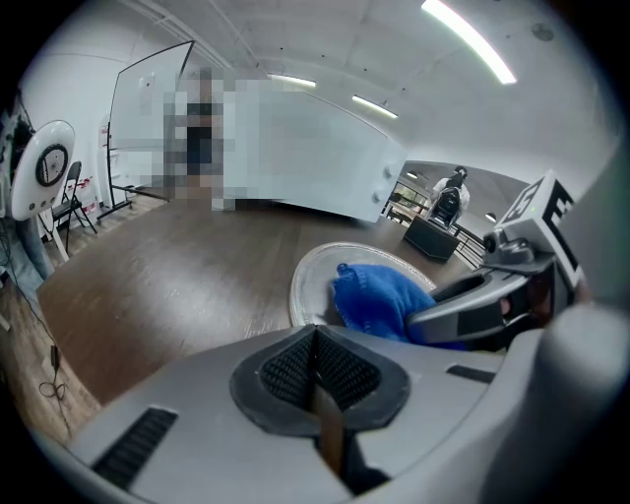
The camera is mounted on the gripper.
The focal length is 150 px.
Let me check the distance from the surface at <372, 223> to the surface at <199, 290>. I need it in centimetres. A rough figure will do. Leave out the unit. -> 52
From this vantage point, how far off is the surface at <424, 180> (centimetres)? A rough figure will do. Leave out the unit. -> 421
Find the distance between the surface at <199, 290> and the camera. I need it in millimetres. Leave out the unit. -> 116
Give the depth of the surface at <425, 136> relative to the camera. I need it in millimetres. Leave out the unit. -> 3066
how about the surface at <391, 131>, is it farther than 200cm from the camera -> Yes.
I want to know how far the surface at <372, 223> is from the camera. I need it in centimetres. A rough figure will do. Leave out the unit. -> 51
